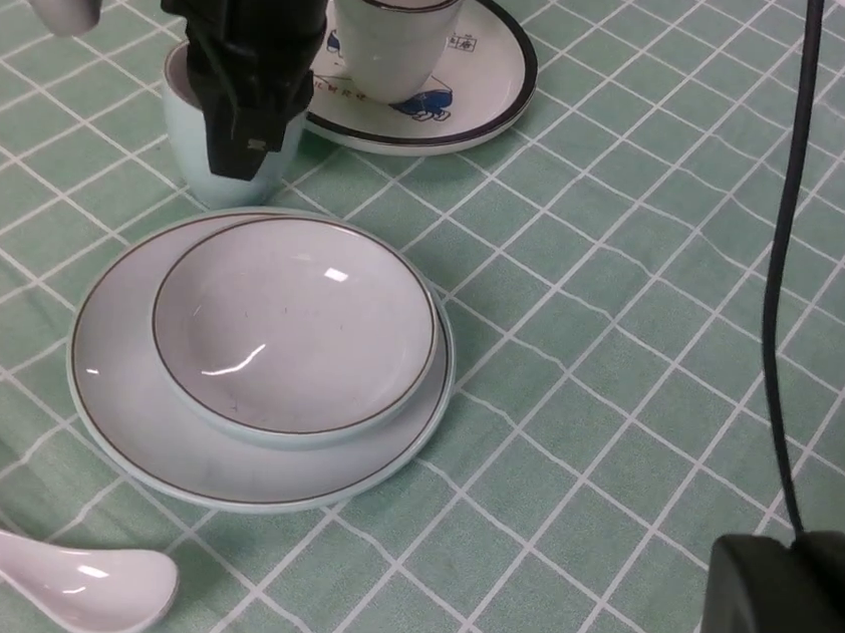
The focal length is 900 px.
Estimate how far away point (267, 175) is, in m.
0.494
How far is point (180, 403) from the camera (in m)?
0.423
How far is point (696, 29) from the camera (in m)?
0.691
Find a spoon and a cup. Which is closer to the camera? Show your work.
Spoon: pixel (102, 590), depth ≈ 36.3 cm
Cup: pixel (392, 31), depth ≈ 51.4 cm
Compare the depths: 36.3 < 51.4
Closer to the camera: spoon
